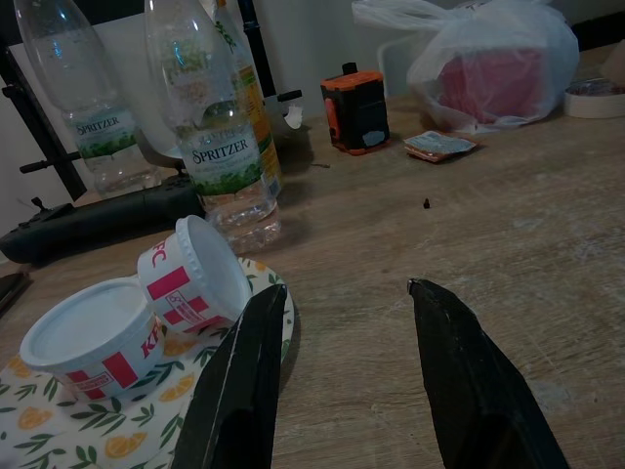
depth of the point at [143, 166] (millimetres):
495
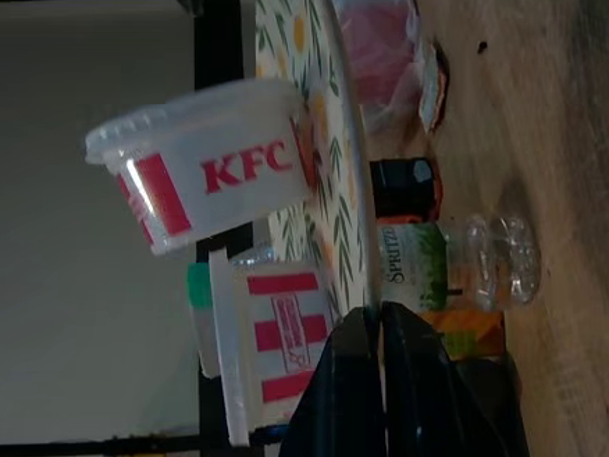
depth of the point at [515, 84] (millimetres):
336
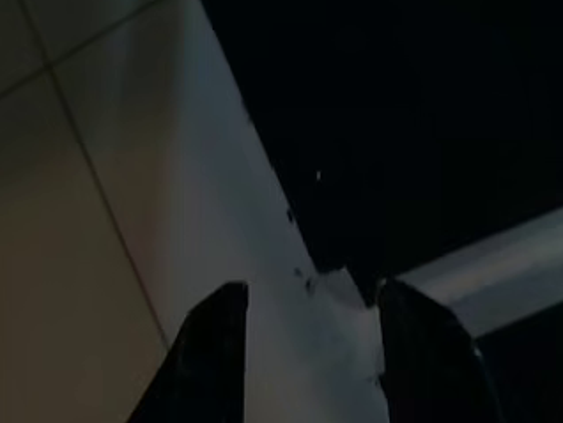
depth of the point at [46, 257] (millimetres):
811
